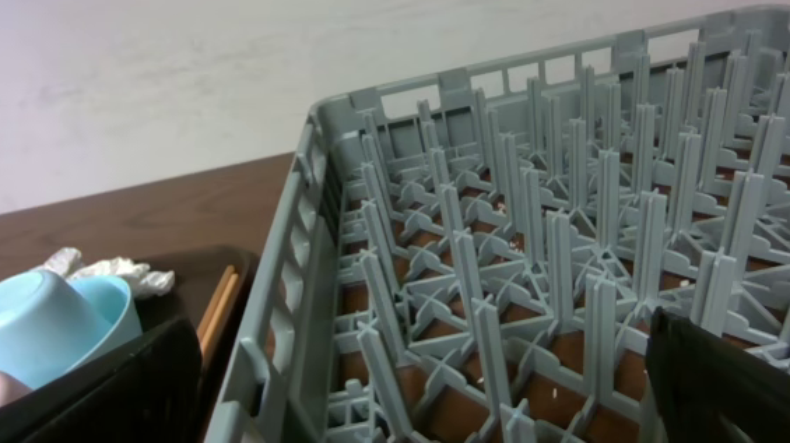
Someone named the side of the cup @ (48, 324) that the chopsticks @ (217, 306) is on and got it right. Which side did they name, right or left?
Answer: right
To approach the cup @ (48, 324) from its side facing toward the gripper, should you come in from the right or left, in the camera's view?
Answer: right
